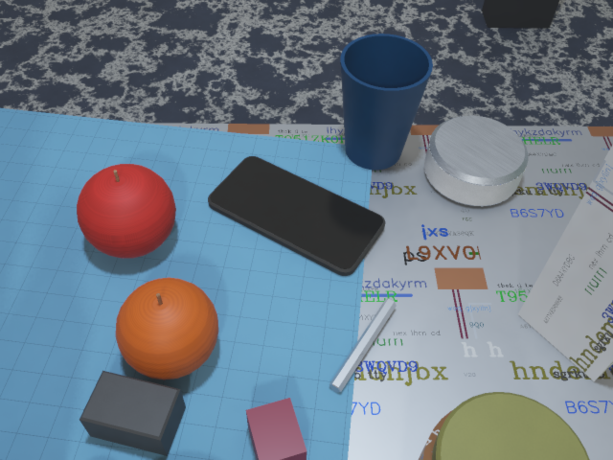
The distance between the lens and the block at <133, 413> is 0.389 m.
The estimated depth of the cup at <381, 108> from the camera is 0.500 m.
The surface at <350, 375> lies at roughly 0.437 m from the camera.
In camera coordinates, the phone at <298, 215> has a depth of 0.522 m.
The z-distance from the camera to the can at <475, 160> is 0.531 m.
In the real scene, the phone at <298, 215> and the cup at <381, 108> are separated by 0.109 m, point to point.
